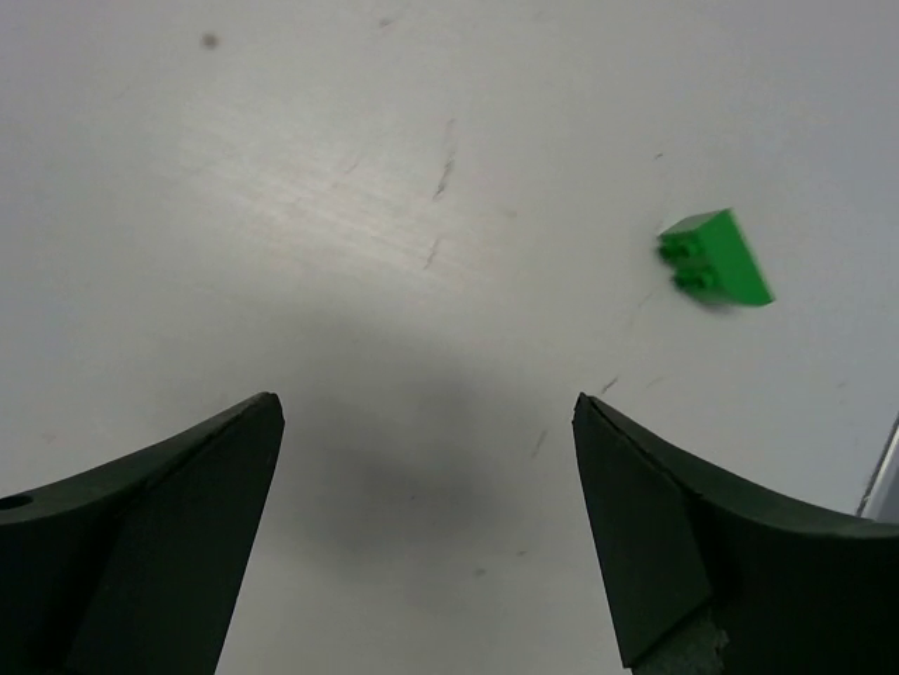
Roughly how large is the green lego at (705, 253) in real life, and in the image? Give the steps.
Real span ≈ 4.4 cm
Edges: (688, 218), (730, 304)
Span in pixels = √((730 - 688)² + (304 - 218)²) = 96 px
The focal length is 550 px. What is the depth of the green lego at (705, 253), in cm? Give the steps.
Distance = focal length · real span / span in pixels = 550 · 4.4 / 96 = 25.2 cm
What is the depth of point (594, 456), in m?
0.130
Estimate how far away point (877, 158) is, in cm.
27.7
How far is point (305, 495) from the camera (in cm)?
25.2
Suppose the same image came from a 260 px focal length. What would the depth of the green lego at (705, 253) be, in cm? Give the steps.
Distance = focal length · real span / span in pixels = 260 · 4.4 / 96 = 11.9 cm
